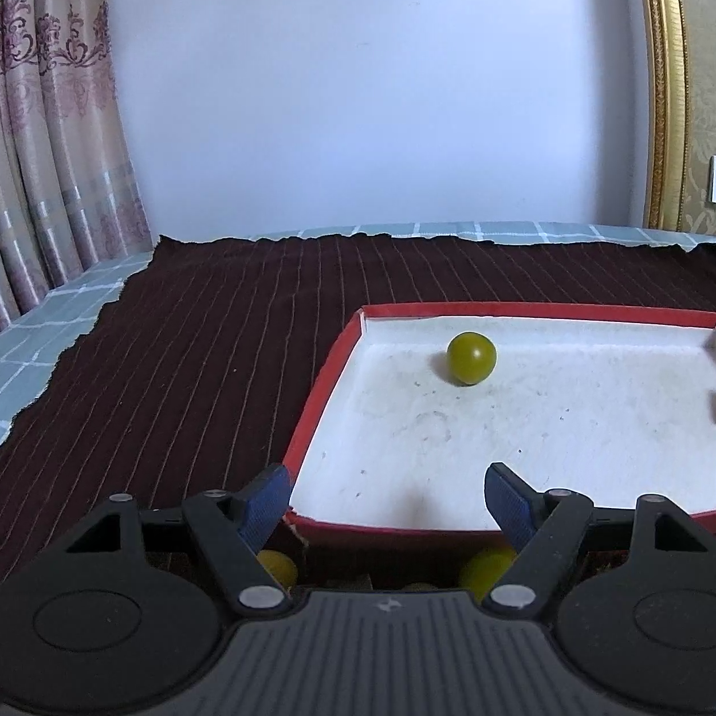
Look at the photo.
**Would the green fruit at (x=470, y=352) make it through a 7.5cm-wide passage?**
Yep.

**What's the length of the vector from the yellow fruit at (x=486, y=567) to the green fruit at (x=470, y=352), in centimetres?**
~15.2cm.

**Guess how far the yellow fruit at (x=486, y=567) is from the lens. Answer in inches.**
~6.0in.

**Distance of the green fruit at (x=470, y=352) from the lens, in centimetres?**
~27.4cm.

